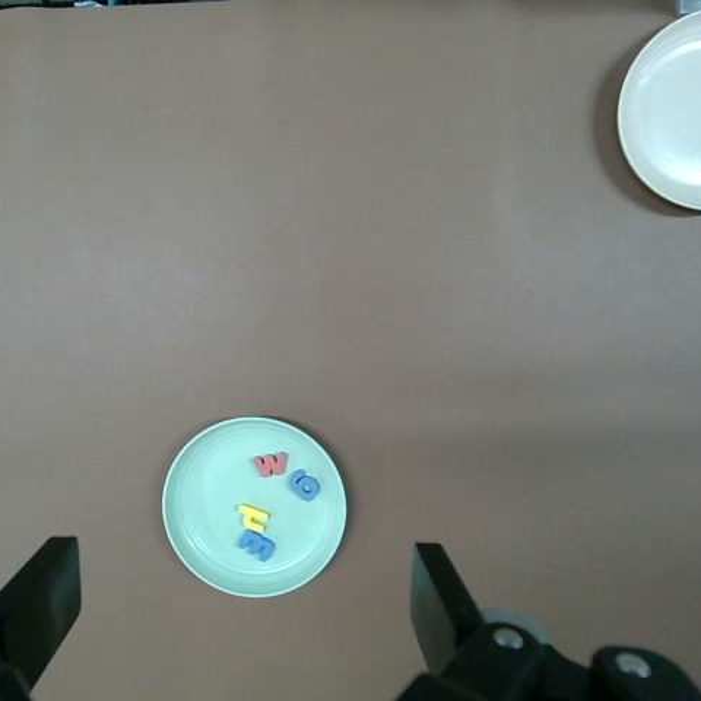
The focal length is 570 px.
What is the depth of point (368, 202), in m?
0.611
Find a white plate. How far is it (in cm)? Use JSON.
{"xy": [681, 102], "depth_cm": 58.2}
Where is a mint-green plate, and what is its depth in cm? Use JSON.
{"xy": [213, 478], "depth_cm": 63.7}
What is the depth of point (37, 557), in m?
0.138
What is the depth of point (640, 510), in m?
0.615
